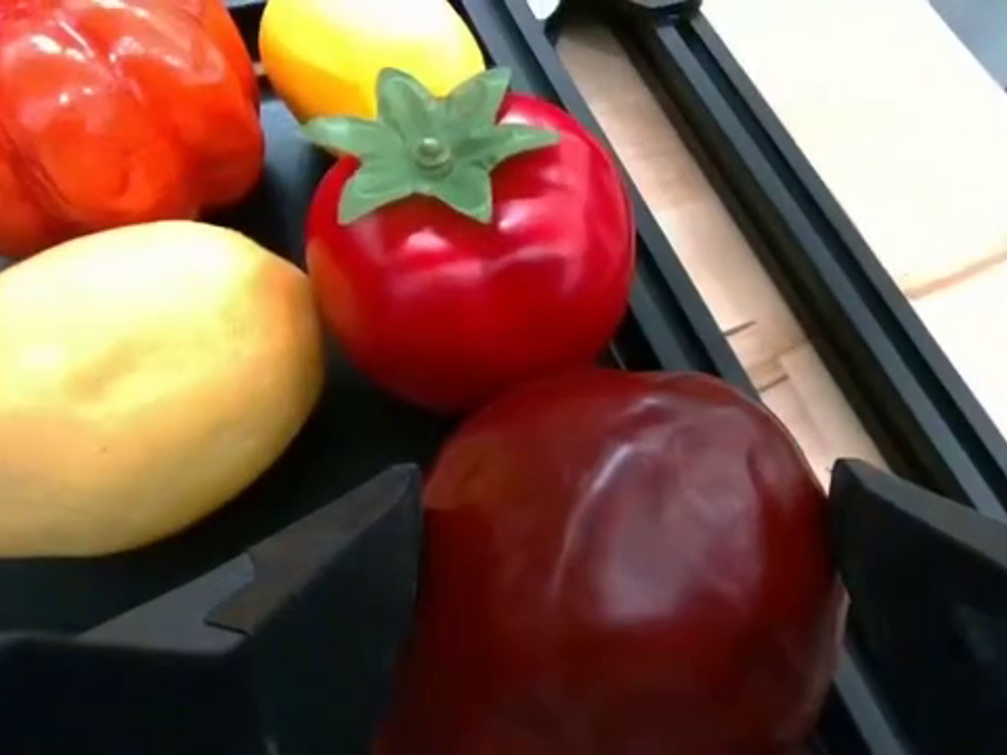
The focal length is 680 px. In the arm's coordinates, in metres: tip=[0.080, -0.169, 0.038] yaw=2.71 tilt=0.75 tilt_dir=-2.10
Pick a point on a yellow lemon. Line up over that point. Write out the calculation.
Yellow lemon: at (89, 389)
Where the gripper would land: (638, 494)
Gap right in the image: about -0.095 m
Gap up in the image: about 0.018 m
Image right, in the arm's axes = (cos(yaw), sin(yaw)) = (cos(2.71), sin(2.71)) = (-0.908, 0.418)
Image up, in the arm's axes = (-sin(yaw), cos(yaw)) = (-0.418, -0.908)
Move = gap right * image right + gap up * image up = -0.095 * (-0.908, 0.418) + 0.018 * (-0.418, -0.908) = (0.079, -0.056) m
Goal = tip + move = (0.080, -0.169) + (0.079, -0.056) = (0.159, -0.225) m
Distance to move = sqrt(0.079^2 + (-0.056)^2) = 0.097 m
Lined up before the move (within 0.02 m)? 0.097 >= 0.02, so no
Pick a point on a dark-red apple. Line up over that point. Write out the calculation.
Dark-red apple: at (611, 556)
Where the gripper would land: (638, 494)
Gap right in the image: about -0.007 m
Gap up in the image: about -0.012 m
Image right, in the arm's axes = (cos(yaw), sin(yaw)) = (cos(2.71), sin(2.71)) = (-0.908, 0.418)
Image up, in the arm's axes = (-sin(yaw), cos(yaw)) = (-0.418, -0.908)
Move = gap right * image right + gap up * image up = -0.007 * (-0.908, 0.418) + (-0.012) * (-0.418, -0.908) = (0.011, 0.008) m
Goal = tip + move = (0.080, -0.169) + (0.011, 0.008) = (0.091, -0.161) m
Distance to move = sqrt(0.011^2 + 0.008^2) = 0.014 m
Lined up before the move (within 0.02 m)? 0.014 < 0.02, so yes
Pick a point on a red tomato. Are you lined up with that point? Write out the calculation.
Red tomato: at (466, 240)
Where the gripper would land: (638, 494)
Gap right in the image: about -0.031 m
Gap up in the image: about 0.045 m
Image right, in the arm's axes = (cos(yaw), sin(yaw)) = (cos(2.71), sin(2.71)) = (-0.908, 0.418)
Image up, in the arm's axes = (-sin(yaw), cos(yaw)) = (-0.418, -0.908)
Move = gap right * image right + gap up * image up = -0.031 * (-0.908, 0.418) + 0.045 * (-0.418, -0.908) = (0.009, -0.054) m
Goal = tip + move = (0.080, -0.169) + (0.009, -0.054) = (0.089, -0.223) m
Distance to move = sqrt(0.009^2 + (-0.054)^2) = 0.055 m
Lined up (within 0.02 m)? 0.055 >= 0.02, so no
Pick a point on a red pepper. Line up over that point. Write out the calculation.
Red pepper: at (70, 105)
Where the gripper would land: (638, 494)
Gap right in the image: about -0.115 m
Gap up in the image: about 0.079 m
Image right, in the arm's axes = (cos(yaw), sin(yaw)) = (cos(2.71), sin(2.71)) = (-0.908, 0.418)
Image up, in the arm's axes = (-sin(yaw), cos(yaw)) = (-0.418, -0.908)
Move = gap right * image right + gap up * image up = -0.115 * (-0.908, 0.418) + 0.079 * (-0.418, -0.908) = (0.071, -0.120) m
Goal = tip + move = (0.080, -0.169) + (0.071, -0.120) = (0.151, -0.289) m
Distance to move = sqrt(0.071^2 + (-0.120)^2) = 0.139 m
Lined up before the move (within 0.02 m)? 0.139 >= 0.02, so no
